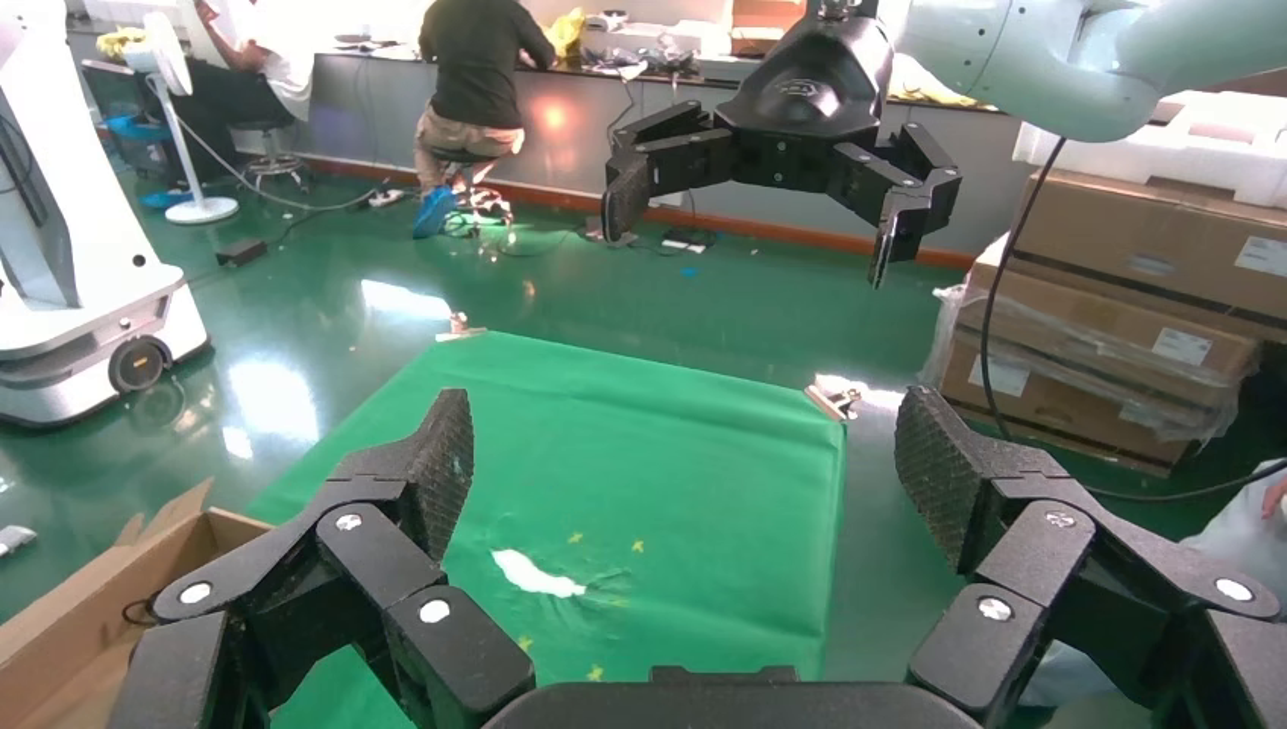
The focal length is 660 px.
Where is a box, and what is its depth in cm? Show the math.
Position in the image: (1172, 249)
Opposite edges: (1147, 307), (1177, 189)
Apparent size = sqrt((1177 - 1147)**2 + (307 - 189)**2) = 122 px
Real size ~ 29.4 cm
Depth = focal length * real size / apparent size = 660 * 29.4 / 122 = 159.0 cm
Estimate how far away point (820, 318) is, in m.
2.761
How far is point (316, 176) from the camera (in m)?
4.086
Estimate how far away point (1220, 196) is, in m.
1.631
